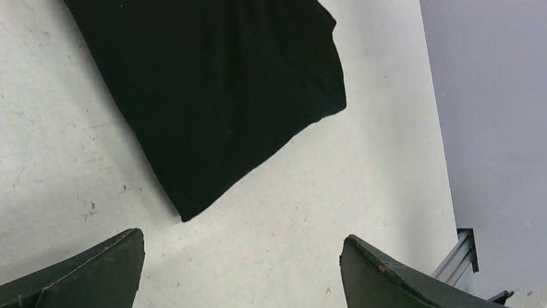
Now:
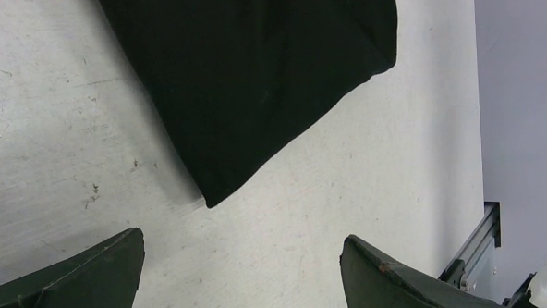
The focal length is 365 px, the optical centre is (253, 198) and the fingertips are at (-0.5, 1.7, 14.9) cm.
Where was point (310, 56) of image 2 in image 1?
[265, 104]
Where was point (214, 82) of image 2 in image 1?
[185, 124]
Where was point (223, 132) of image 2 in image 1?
[193, 162]
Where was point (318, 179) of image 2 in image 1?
[283, 203]
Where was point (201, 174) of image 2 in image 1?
[175, 194]
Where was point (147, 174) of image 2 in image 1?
[134, 195]
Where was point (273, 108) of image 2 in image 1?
[234, 144]
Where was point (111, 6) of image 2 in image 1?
[106, 72]
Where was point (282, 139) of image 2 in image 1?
[244, 168]
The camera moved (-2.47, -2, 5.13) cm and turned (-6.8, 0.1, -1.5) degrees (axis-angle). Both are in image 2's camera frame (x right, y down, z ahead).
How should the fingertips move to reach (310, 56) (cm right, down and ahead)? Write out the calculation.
Match in image 1: (265, 104)
Lens distortion: small
Without the rotation = (265, 104) rotated by (6.8, -0.1, 1.5) degrees = (268, 56)
Shift in x = 268 − 310 = -42 px
Pixels from centre = 268 − 253 = 15 px
Depth = (focal length × move right − pixels from centre × move ahead) / shift = (365 × (-2.47) − 15 × 5.13) / (-42) = (-901.55 − 76.95) / (-42) = -978.5 / (-42) = 23.3 cm
Right of the camera = (x − centre x) × depth / focal length = (310 − 253) × 23.3 / 365 = 3.6 cm
Down from the camera = (y − centre y) × depth / focal length = (56 − 198) × 23.3 / 365 = -9.1 cm
From the fingertips = (right, down, depth) − fingertips = (3.6, -9.1, 23.3) − (-0.5, 1.7, 14.9) = (4.1, -10.8, 8.4) cm
Between the fingers? no
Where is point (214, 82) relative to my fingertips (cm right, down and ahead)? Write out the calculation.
Match in image 1: (185, 124)
Lens distortion: small
Without the rotation = (185, 124) rotated by (6.8, -0.1, 1.5) degrees = (185, 76)
Shift in x = 185 − 214 = -29 px
Pixels from centre = 185 − 253 = -68 px
Depth = (focal length × move right − pixels from centre × move ahead) / shift = (365 × (-2.47) − (-68) × 5.13) / (-29) = (-901.55 − (-348.84)) / (-29) = -552.71 / (-29) = 19.1 cm
Right of the camera = (x − centre x) × depth / focal length = (214 − 253) × 19.1 / 365 = -2.0 cm
Down from the camera = (y − centre y) × depth / focal length = (82 − 198) × 19.1 / 365 = -6.1 cm
From the fingertips = (right, down, depth) − fingertips = (-2.0, -6.1, 19.1) − (-0.5, 1.7, 14.9) = (-1.5, -7.8, 4.2) cm
Between the fingers? no
